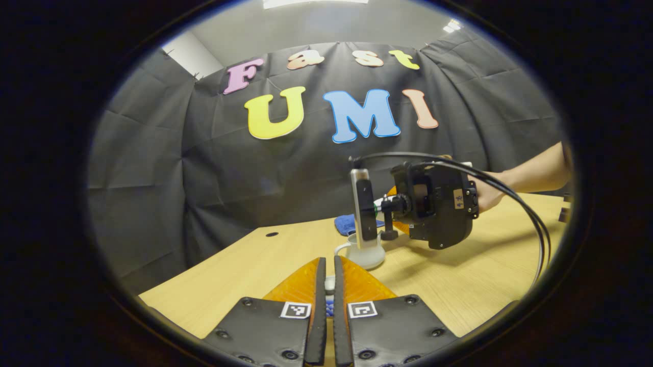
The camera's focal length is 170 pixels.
- proximity winner the spot at pixel [388, 83] vs the spot at pixel [250, 269]: The spot at pixel [250, 269].
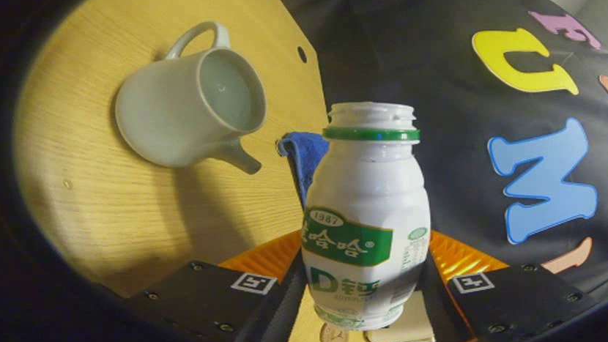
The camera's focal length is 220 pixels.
- proximity winner the spot at pixel [403, 287] vs the spot at pixel [466, 159]: The spot at pixel [403, 287].
